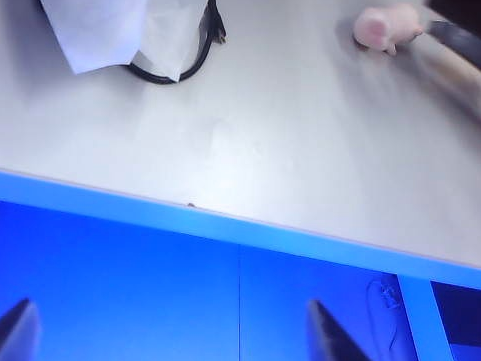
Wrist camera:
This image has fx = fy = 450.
To center the gripper on the pale white-pink soft doll, go left or right? -> right
Along the gripper's pointing direction, would the pale white-pink soft doll lie beyond a 50 centimeters advance? -> No
